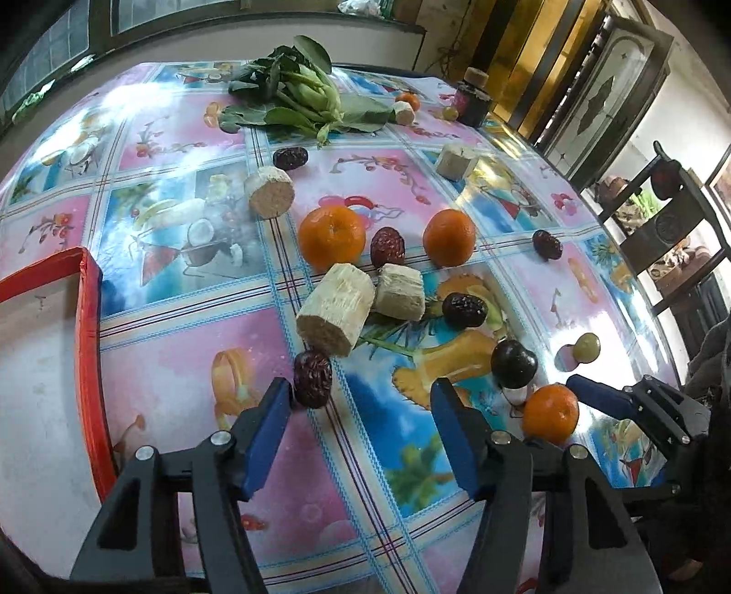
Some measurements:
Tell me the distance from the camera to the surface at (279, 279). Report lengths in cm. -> The surface at (279, 279) is at a depth of 14.4 cm.
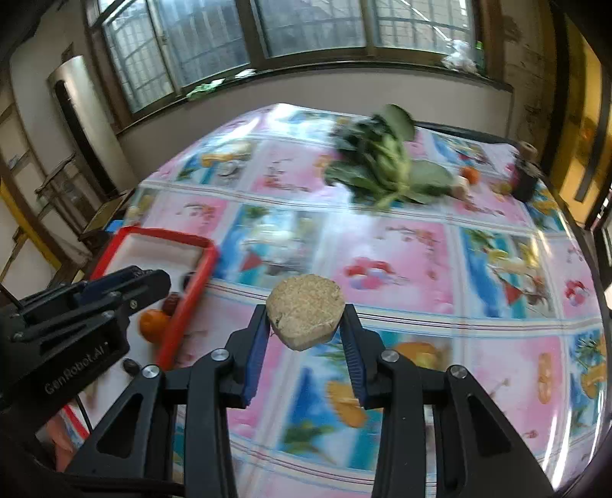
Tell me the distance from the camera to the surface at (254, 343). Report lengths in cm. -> The surface at (254, 343) is at a depth of 8.6 cm.
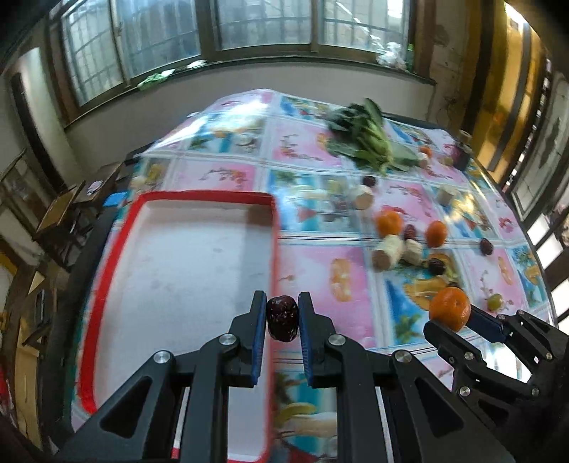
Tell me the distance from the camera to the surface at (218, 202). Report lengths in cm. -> The surface at (218, 202) is at a depth of 27.1 cm.
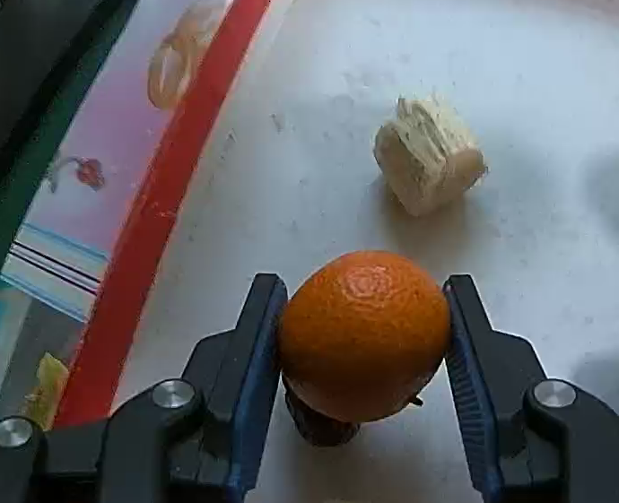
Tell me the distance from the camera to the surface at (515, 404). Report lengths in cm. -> The surface at (515, 404) is at a depth of 7.2 cm.
